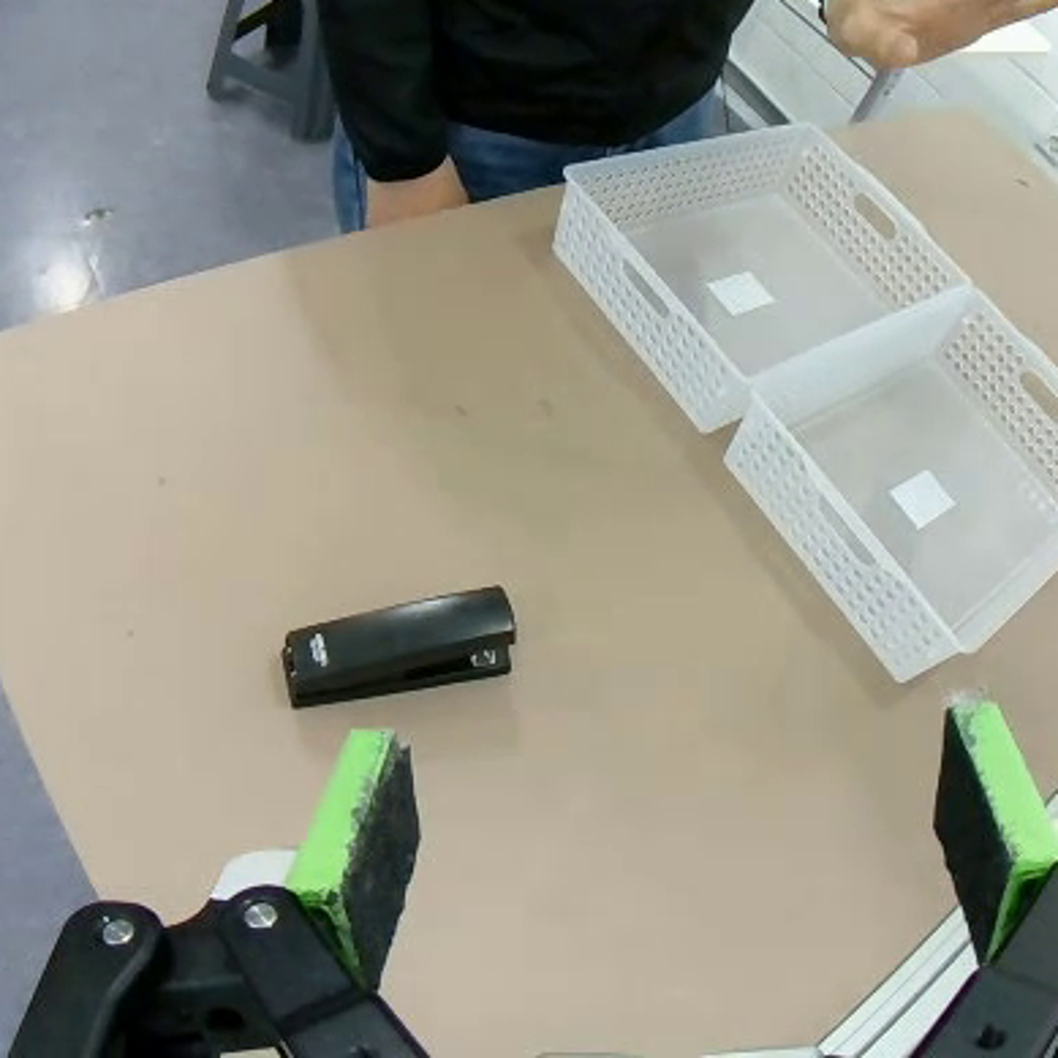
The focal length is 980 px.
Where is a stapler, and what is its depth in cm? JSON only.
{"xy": [401, 645], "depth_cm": 46.4}
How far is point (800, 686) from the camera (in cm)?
58.4
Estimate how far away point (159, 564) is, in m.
0.483
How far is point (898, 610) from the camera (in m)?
0.583
